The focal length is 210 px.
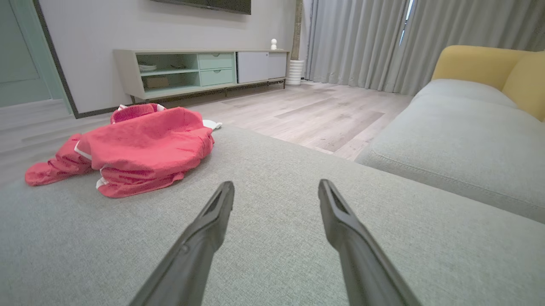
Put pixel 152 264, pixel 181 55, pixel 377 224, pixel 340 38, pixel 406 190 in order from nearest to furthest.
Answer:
1. pixel 152 264
2. pixel 377 224
3. pixel 406 190
4. pixel 181 55
5. pixel 340 38

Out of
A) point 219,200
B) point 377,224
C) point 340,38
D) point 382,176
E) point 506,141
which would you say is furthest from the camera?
point 340,38

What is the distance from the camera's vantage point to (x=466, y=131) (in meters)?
0.587

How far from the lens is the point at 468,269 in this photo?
18.9cm

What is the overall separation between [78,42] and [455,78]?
3355 mm

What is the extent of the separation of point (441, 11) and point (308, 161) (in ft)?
11.649

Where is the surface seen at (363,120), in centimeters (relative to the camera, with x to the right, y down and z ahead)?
(80.9, -44.2, 186.6)

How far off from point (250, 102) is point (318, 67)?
2074 mm

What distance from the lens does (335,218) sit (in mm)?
79

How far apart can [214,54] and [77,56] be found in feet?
3.553

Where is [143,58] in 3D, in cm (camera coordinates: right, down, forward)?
(-115.2, -99.0, 183.0)

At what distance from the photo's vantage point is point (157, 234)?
228 millimetres

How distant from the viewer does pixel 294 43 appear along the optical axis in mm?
3082

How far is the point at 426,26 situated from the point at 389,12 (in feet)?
1.748

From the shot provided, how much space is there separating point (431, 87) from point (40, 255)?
6.868 feet

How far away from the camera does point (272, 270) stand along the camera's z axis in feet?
0.623

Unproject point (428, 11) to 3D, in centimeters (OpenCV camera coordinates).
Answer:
(200.3, -204.5, 257.4)

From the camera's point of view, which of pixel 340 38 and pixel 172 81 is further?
pixel 340 38

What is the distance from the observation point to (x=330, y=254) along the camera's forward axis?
0.203 m

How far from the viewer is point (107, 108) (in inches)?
71.71

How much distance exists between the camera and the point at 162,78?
1966 mm

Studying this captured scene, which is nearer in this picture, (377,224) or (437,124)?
(377,224)

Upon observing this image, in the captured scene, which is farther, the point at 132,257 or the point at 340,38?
the point at 340,38
